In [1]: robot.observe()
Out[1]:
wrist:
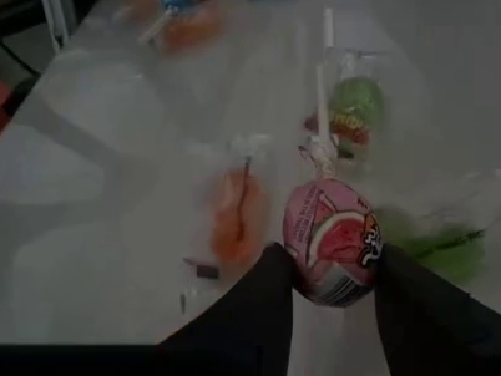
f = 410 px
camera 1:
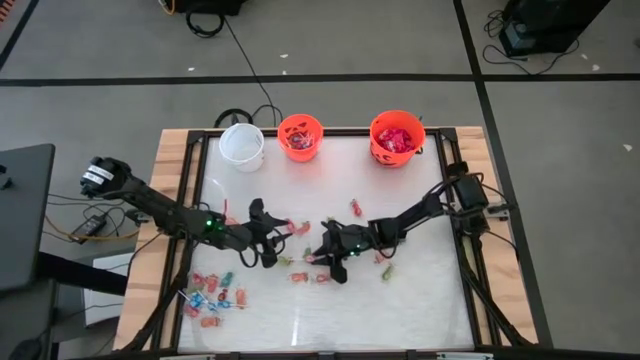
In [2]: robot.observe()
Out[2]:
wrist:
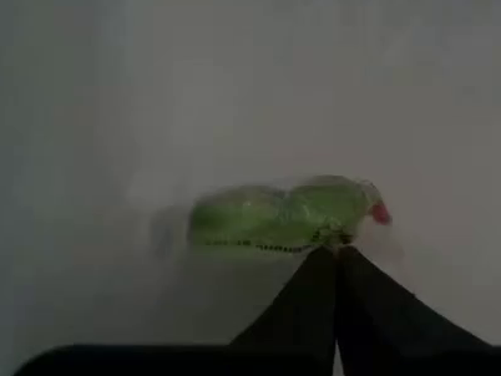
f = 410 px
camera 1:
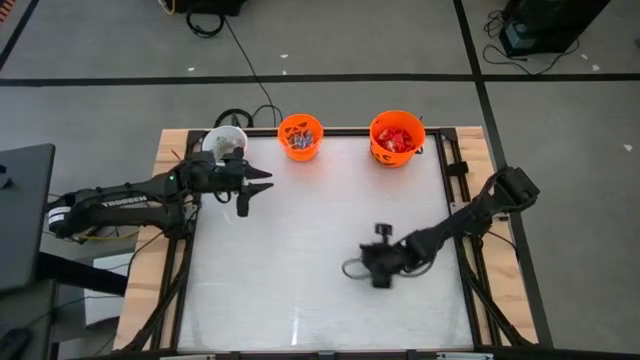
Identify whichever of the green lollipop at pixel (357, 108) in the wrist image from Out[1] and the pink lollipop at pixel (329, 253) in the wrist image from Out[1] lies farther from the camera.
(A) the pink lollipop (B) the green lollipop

(B) the green lollipop

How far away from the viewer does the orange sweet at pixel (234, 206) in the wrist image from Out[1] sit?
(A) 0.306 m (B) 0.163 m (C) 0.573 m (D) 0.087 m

(B) 0.163 m

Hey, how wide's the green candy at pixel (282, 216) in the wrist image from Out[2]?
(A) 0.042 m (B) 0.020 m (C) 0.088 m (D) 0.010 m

(B) 0.020 m

